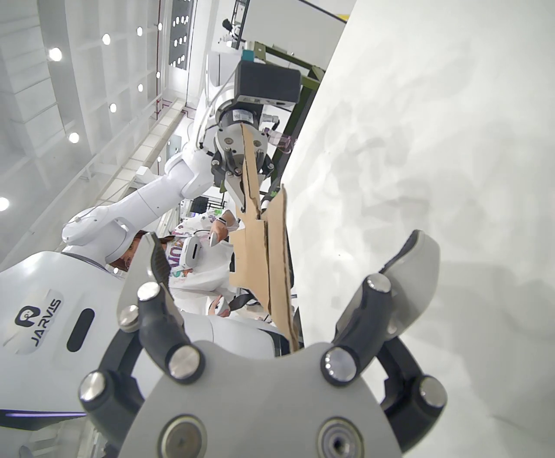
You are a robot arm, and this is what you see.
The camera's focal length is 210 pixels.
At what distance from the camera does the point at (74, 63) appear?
~351.2 centimetres
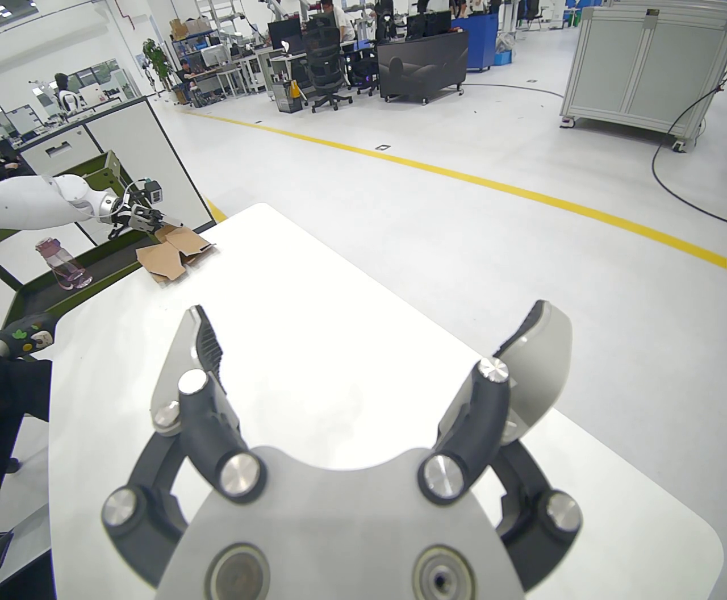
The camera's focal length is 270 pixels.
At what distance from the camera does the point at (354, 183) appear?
~203.4 centimetres
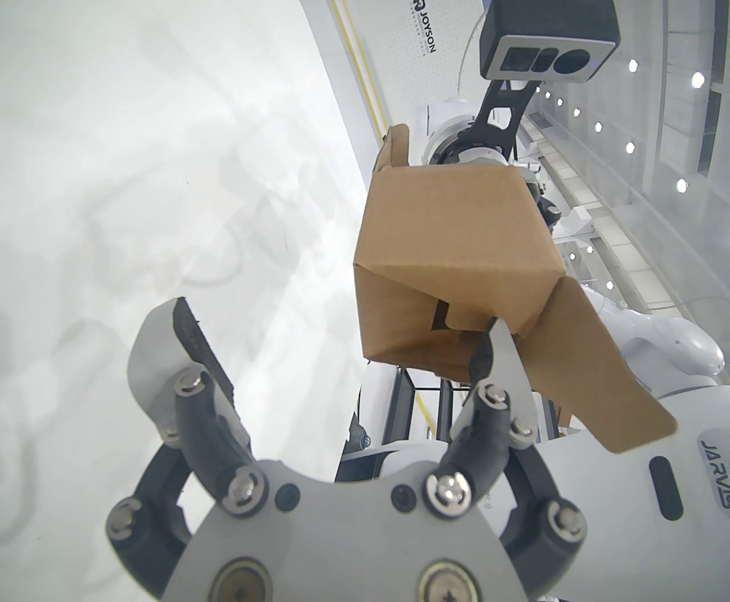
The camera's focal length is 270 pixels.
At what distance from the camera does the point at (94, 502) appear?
~15.1 centimetres
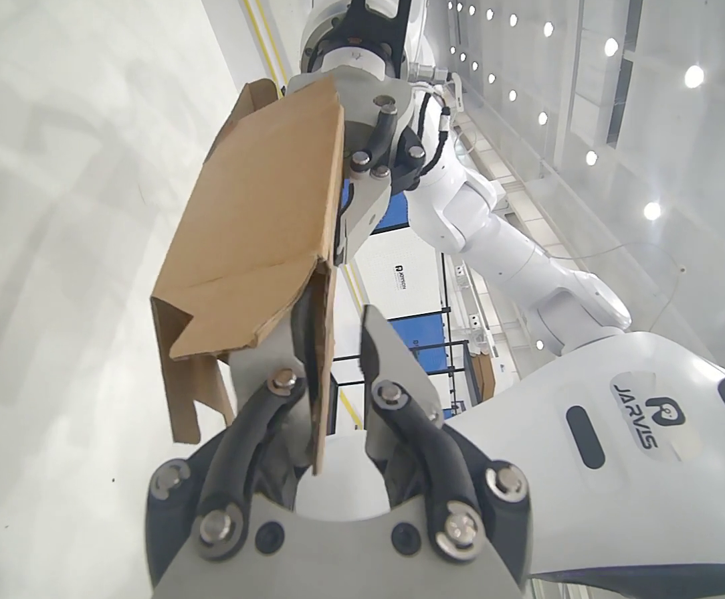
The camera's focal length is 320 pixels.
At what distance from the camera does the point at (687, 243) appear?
~340.4 centimetres
